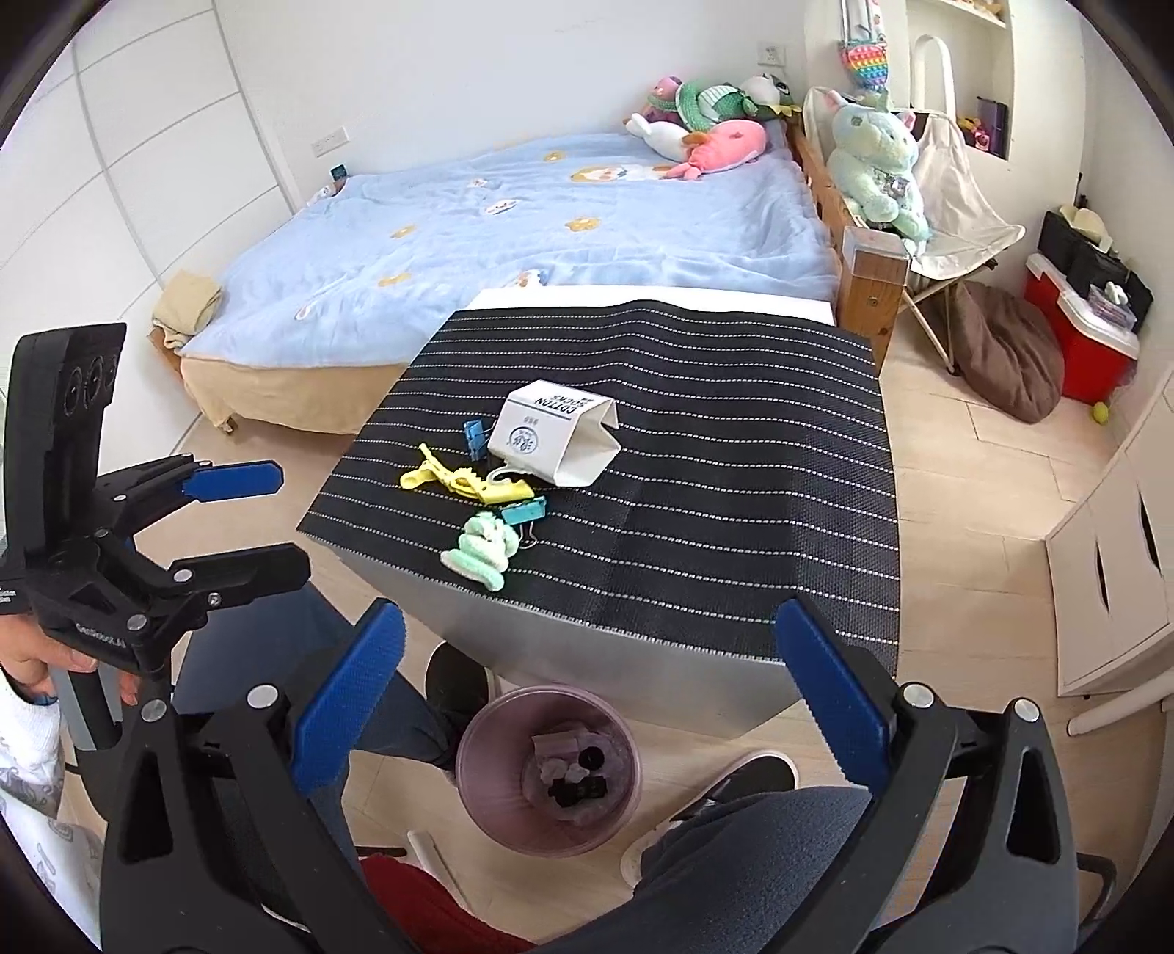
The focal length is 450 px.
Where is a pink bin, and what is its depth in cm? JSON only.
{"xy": [495, 746], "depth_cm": 50.1}
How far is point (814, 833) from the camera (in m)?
0.14
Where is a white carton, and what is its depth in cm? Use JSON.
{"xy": [552, 435], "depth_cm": 25.9}
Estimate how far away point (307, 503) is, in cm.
101.2
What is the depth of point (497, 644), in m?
0.40
